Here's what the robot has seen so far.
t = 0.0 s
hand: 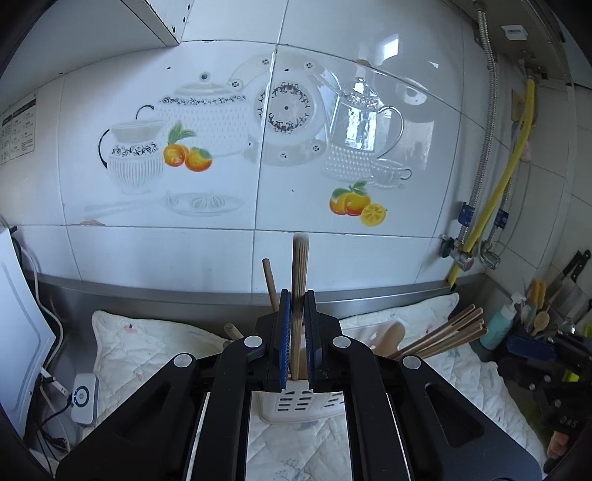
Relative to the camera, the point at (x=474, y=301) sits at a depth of 516 mm.
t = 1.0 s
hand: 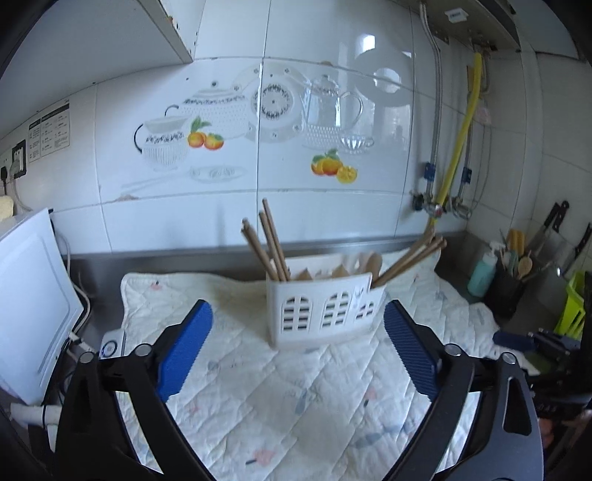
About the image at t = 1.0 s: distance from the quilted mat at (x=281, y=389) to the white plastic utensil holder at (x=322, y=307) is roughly 138 mm
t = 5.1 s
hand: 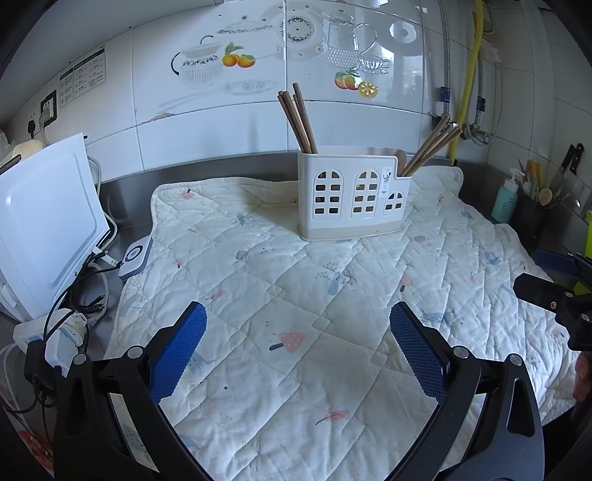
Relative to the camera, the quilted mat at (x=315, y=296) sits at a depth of 273 mm.
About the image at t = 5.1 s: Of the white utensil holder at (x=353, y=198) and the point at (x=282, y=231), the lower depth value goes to the white utensil holder at (x=353, y=198).
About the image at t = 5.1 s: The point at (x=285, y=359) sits 203 mm from the camera.
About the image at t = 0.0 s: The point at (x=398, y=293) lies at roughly 409 mm from the camera.
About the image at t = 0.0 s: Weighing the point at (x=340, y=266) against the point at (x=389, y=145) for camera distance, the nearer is the point at (x=389, y=145).
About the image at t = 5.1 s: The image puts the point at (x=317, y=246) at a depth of 361 mm.
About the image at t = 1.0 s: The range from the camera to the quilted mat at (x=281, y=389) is 278 mm.
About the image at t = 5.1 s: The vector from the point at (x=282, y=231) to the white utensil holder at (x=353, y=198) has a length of 136 mm.
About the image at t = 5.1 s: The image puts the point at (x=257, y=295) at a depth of 275 mm.
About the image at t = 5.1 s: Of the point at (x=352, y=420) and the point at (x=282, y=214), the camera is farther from the point at (x=282, y=214).
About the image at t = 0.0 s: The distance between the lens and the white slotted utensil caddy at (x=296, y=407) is 228 mm.
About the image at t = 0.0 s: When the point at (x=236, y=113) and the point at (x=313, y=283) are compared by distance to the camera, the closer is the point at (x=236, y=113).
